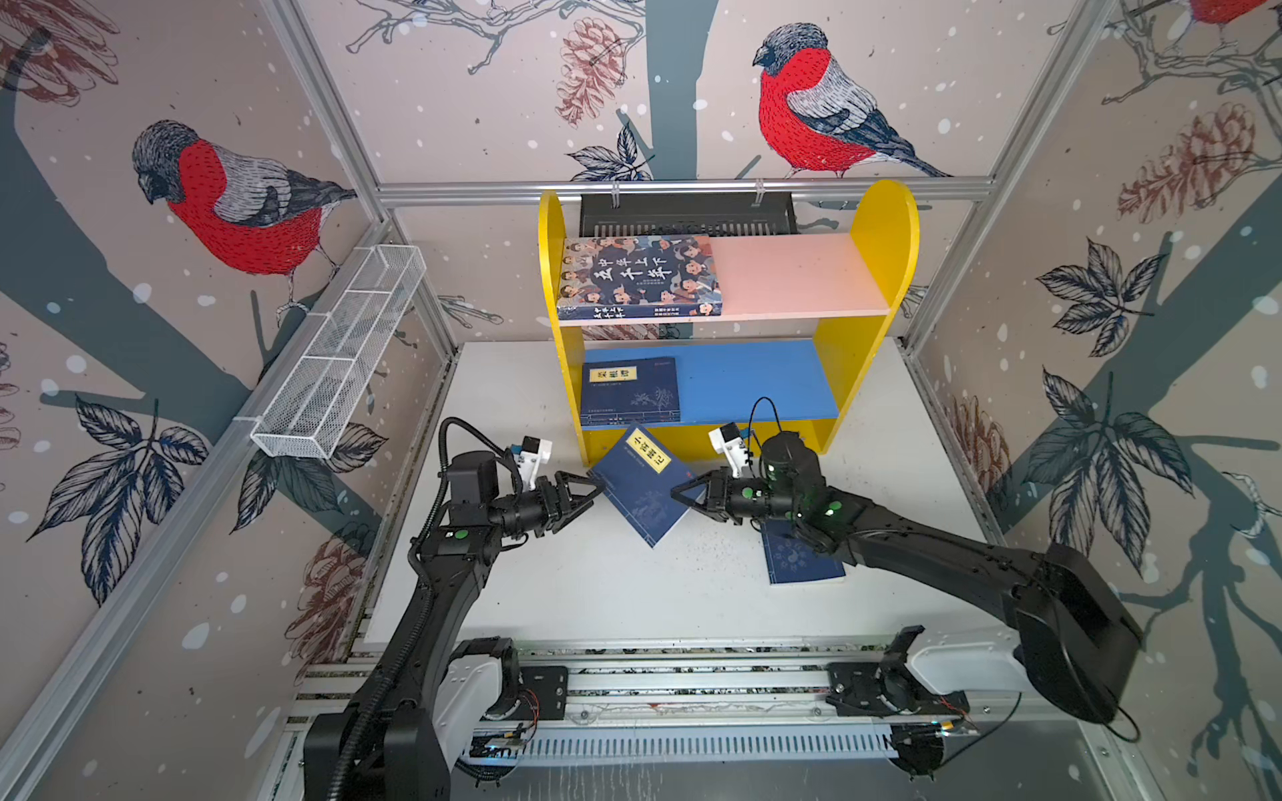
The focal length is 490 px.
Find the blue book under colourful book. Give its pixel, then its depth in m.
(622, 392), 0.928 m
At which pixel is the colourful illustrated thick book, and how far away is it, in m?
(604, 276), 0.723 m
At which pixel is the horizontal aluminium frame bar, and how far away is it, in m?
(923, 186), 0.925 m
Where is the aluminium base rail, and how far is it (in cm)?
(631, 707), 73.5 cm
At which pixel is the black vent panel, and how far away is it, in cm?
(635, 215), 95.5 cm
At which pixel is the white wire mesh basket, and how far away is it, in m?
(304, 416), 0.706 m
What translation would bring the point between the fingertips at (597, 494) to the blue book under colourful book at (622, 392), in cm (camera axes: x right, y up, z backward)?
2.9, 16.1, -15.6
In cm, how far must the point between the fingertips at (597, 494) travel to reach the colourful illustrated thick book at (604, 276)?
33.9
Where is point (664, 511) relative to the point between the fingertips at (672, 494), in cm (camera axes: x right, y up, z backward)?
-1.4, -2.4, 0.8
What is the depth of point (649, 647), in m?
0.808
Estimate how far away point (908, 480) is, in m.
0.989
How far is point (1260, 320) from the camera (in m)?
0.533
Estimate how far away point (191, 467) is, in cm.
59.3
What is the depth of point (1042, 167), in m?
0.883
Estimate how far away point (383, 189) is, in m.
0.935
